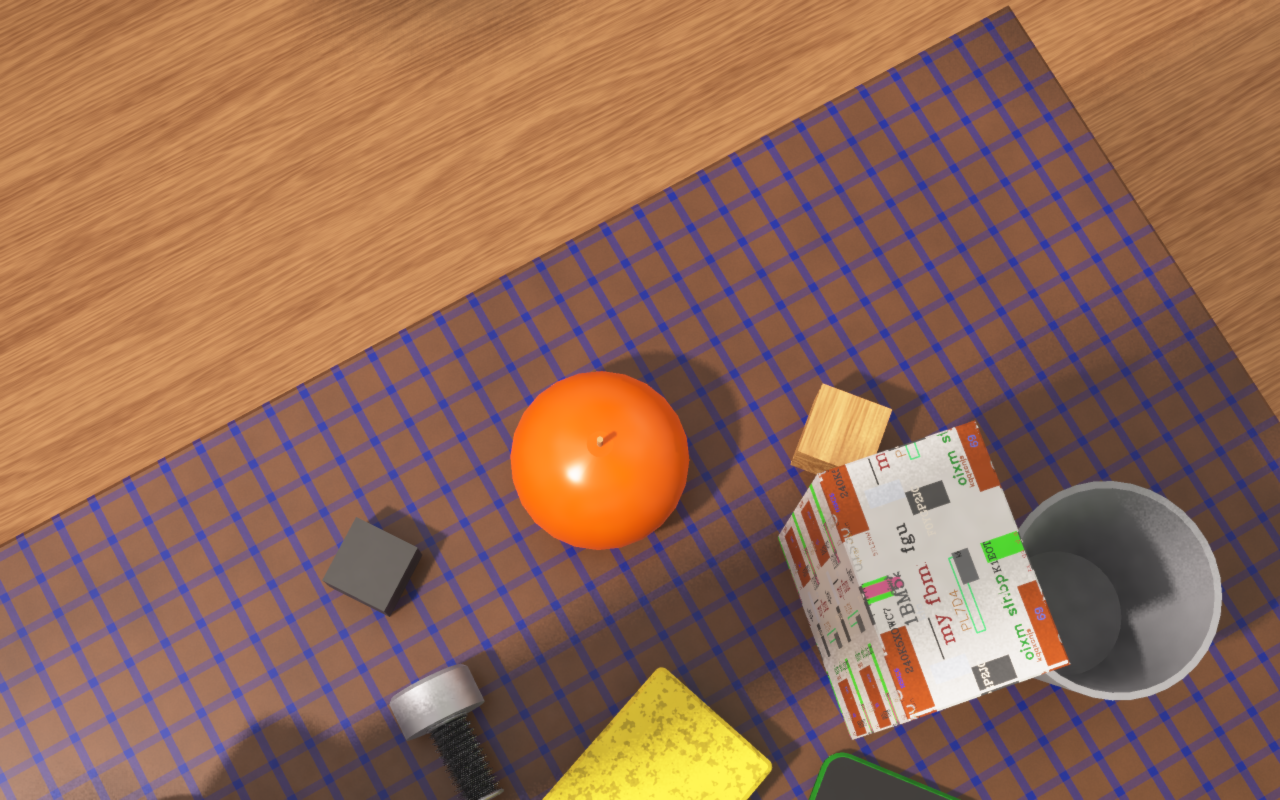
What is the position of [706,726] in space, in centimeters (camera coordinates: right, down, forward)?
(2.9, 14.2, 82.4)

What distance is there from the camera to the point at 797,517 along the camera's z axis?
795 mm

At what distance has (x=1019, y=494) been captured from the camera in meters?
0.879

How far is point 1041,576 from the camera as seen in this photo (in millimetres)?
867

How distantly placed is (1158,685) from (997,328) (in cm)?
20.2

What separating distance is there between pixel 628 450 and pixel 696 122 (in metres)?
1.151

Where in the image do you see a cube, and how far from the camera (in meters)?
(839,431), 0.849 meters

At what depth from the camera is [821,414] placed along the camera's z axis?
851 millimetres

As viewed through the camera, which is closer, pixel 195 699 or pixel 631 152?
pixel 195 699

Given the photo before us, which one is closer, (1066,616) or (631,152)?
(1066,616)

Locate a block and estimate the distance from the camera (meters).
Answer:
(372, 567), 0.841 meters

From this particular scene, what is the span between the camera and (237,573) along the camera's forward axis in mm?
863

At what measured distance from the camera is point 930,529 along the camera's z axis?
0.708 metres

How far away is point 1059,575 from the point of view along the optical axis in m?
0.867

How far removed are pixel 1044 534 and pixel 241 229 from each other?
3.985ft

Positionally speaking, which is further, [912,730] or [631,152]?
[631,152]

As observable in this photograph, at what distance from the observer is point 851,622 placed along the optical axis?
2.453 ft

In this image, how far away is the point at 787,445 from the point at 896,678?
20.4 centimetres

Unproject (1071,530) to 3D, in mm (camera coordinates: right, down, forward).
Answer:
(191, 58, 838)
